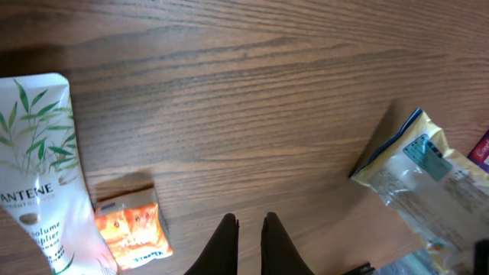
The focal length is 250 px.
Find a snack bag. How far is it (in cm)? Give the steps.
Position in the image: (429, 182)
Edges: (409, 225), (471, 162)
Size in pixels = √((471 − 409)² + (225 − 162)²) = 88 px
True size ≈ 10.7 cm
Distance from the camera = focal length × true size / size in pixels = 250 × 10.7 / 88 = 30.4 cm
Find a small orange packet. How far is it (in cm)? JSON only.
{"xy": [127, 224], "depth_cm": 21.2}
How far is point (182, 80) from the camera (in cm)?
20.5
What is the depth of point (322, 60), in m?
0.26
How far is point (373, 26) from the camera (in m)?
0.27
